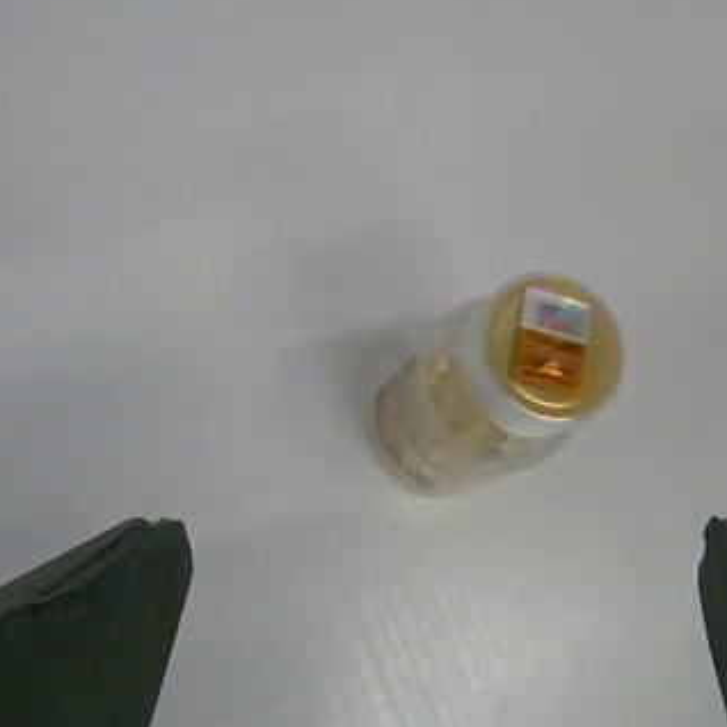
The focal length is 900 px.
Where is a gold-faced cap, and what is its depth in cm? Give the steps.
Position in the image: (554, 341)
Opposite edges: (554, 275), (554, 421)
Span in pixels = 421 - 275 = 146 px
Actual span: about 3.7 cm
Depth = focal length * actual span / span in pixels = 900 * 3.7 / 146 = 22.8 cm
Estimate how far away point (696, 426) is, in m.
0.343
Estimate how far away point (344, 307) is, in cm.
30.9
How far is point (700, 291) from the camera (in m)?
0.356
